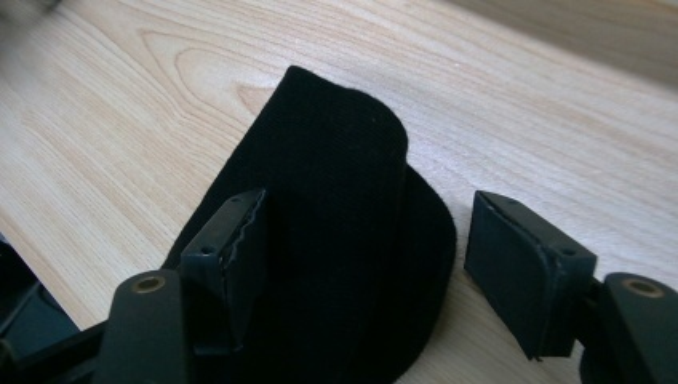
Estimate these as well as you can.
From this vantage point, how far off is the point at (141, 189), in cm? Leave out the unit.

15.7

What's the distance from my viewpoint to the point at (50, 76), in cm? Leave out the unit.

19.1

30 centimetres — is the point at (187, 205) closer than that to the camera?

Yes

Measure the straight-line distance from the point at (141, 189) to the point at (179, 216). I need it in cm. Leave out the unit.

2.6

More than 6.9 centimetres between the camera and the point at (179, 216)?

Yes

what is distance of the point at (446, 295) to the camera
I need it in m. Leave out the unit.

0.112

